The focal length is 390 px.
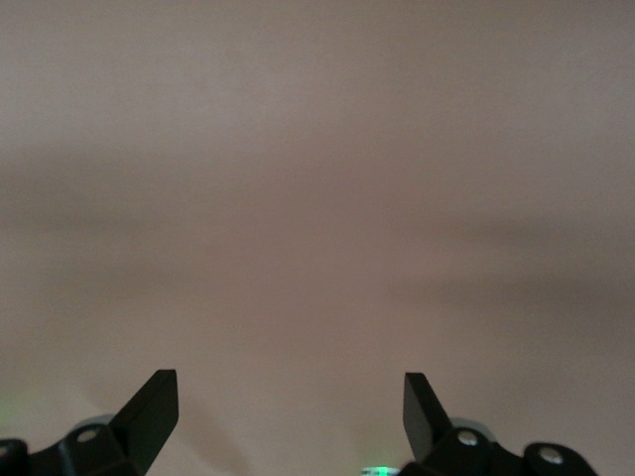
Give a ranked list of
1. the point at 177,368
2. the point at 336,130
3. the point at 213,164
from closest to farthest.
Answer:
the point at 336,130
the point at 213,164
the point at 177,368

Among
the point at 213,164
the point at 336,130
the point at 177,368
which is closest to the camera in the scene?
the point at 336,130

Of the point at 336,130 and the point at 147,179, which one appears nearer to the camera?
the point at 336,130

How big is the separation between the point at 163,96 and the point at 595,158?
1.945 feet

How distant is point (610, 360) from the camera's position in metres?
0.553

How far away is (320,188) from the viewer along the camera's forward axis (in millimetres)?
549

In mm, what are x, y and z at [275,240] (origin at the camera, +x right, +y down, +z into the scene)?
(-67, 1, 577)

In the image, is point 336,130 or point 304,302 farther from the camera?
point 304,302

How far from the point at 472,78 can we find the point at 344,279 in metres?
0.322

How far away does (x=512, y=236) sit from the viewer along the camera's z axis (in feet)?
1.741

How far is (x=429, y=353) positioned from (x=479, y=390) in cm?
10.0

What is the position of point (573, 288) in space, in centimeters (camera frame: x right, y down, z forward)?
(35.7, 6.8, 53.6)

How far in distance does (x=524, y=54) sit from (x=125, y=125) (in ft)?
1.817

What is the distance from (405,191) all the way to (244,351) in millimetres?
363

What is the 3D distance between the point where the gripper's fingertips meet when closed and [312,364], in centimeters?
48.0

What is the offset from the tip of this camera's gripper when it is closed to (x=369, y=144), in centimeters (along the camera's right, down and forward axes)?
(7.8, -19.0, 36.1)

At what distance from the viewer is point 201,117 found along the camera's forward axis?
54.6cm

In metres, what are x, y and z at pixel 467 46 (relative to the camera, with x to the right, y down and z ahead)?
(0.187, -0.245, 0.481)

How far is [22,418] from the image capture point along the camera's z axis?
737 millimetres

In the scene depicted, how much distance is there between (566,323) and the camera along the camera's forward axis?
54.9 centimetres

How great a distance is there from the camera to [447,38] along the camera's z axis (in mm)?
482

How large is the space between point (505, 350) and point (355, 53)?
1.566 feet

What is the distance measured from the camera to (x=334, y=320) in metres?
0.597

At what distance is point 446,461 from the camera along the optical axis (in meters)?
0.095

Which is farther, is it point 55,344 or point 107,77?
point 55,344

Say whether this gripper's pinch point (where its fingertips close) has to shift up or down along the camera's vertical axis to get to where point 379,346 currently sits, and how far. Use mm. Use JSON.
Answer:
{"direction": "down", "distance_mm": 107}

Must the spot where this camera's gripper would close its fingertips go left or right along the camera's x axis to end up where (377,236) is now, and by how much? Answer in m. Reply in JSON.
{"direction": "right", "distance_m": 0.094}
